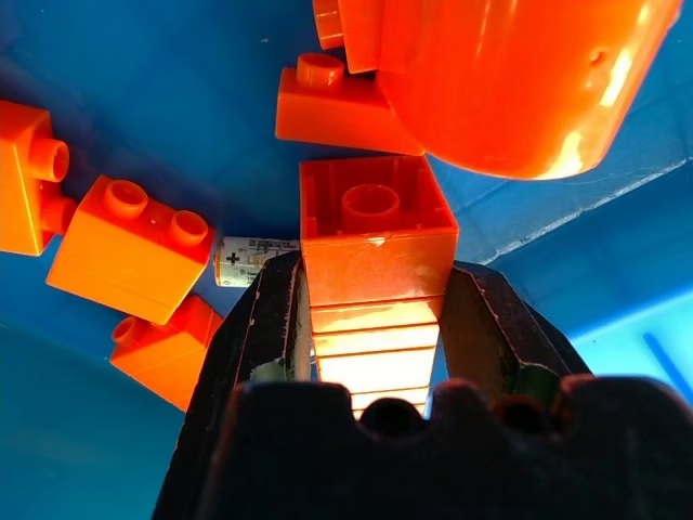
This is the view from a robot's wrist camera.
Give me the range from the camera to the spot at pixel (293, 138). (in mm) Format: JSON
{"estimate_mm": 85}

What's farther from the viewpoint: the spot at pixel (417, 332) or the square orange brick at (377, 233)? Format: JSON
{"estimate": "spot at pixel (417, 332)"}

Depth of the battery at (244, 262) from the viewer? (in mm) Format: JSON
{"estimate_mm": 113}

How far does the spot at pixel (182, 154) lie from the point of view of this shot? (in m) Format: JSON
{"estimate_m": 0.101}

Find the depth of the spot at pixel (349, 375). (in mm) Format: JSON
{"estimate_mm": 120}

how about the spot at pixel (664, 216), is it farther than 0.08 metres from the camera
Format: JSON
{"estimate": true}

